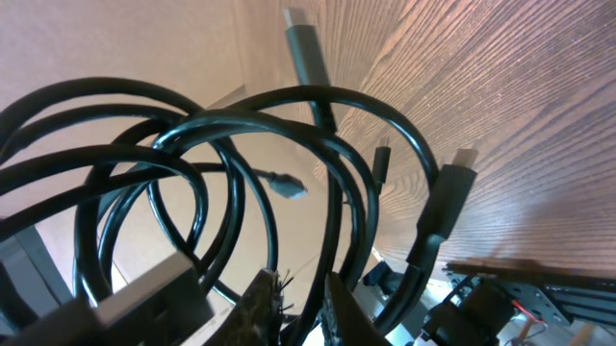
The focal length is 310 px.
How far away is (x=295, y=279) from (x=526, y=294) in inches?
27.29

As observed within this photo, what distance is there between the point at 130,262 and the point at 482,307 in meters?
0.97

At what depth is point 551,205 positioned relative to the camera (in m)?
0.34

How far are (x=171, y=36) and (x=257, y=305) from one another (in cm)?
74.0

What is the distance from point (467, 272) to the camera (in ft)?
1.81

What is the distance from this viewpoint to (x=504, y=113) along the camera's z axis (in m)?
0.32

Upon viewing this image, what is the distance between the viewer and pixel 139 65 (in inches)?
26.88

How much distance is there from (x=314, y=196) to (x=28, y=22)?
81.6cm

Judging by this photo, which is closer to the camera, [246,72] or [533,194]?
[533,194]

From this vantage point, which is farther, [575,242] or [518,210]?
[518,210]

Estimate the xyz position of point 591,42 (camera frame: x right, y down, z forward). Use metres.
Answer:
(0.206, -0.093, 0.223)

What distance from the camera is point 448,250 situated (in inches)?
23.91

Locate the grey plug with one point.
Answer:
(305, 49)

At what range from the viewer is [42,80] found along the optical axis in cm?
55.4

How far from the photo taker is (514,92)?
0.29m

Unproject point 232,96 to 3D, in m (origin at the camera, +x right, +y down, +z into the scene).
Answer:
(-0.256, -0.263, 1.099)

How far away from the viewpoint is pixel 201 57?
80.1 cm
